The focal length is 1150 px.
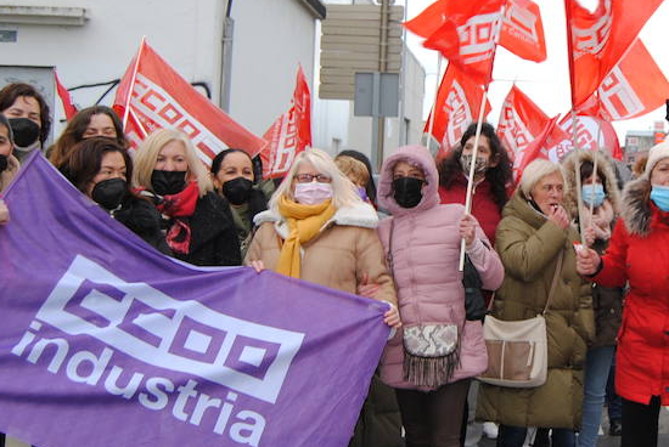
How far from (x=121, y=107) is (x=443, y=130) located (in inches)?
101

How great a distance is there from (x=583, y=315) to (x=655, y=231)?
113 cm

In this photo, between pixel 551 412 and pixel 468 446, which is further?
pixel 468 446

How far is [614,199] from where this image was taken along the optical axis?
6344 millimetres

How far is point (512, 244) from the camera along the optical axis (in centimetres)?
556

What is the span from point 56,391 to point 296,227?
1.16 metres

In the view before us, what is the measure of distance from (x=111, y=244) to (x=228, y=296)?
1.68 ft

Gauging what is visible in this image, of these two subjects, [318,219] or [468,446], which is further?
[468,446]

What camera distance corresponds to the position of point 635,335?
191 inches

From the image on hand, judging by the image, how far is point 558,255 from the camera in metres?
5.61

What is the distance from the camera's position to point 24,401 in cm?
474

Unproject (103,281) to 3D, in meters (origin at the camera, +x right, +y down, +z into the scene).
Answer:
(-0.91, 0.23, 4.90)

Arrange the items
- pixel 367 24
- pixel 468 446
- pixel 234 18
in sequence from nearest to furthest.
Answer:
pixel 468 446 → pixel 234 18 → pixel 367 24

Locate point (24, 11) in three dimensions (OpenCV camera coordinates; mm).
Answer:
(-3617, -2540, 14451)

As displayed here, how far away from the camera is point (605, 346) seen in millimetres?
6487

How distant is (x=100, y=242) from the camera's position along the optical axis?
4.91 metres

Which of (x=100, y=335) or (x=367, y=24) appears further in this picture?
(x=367, y=24)

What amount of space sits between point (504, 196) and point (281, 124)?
17.1 feet

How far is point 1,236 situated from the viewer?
484 centimetres

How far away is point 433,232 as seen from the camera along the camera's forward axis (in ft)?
16.7

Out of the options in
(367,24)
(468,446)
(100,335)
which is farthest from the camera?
(367,24)

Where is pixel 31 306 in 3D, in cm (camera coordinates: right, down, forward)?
(-117, 32, 485)

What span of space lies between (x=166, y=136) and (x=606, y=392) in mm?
3406
